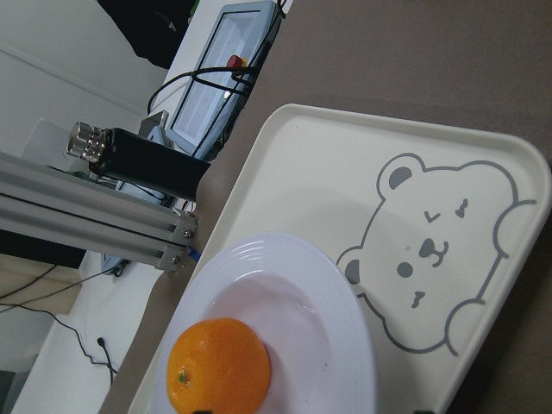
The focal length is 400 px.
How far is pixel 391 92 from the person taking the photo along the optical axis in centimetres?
31.7

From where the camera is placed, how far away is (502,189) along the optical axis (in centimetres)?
23.1

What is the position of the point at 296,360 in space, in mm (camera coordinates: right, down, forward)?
(14, 105, 268)

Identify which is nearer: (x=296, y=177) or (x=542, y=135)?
(x=542, y=135)

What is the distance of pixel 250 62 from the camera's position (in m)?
0.523

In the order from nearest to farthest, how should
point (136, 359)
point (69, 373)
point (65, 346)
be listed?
point (136, 359) → point (69, 373) → point (65, 346)

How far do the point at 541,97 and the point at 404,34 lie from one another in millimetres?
132

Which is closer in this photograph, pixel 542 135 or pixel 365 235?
pixel 542 135

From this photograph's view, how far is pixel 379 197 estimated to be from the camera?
0.934 ft

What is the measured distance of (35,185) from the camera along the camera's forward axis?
36.4 cm

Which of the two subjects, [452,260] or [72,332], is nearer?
[452,260]

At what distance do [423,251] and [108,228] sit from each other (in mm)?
306

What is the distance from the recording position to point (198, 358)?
0.245m

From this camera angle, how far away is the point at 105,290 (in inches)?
29.67

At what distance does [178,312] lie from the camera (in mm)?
362

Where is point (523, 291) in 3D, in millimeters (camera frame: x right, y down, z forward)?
(129, 45, 207)

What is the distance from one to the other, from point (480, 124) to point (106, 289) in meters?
0.704

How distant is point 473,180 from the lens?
0.803 feet

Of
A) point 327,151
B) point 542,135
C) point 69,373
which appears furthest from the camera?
point 69,373

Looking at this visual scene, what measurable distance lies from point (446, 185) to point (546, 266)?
0.074 m

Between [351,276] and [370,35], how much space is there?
0.221 metres

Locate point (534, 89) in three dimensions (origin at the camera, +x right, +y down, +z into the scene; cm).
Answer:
(15.9, -7.1, 24.3)

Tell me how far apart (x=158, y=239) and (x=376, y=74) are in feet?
0.904
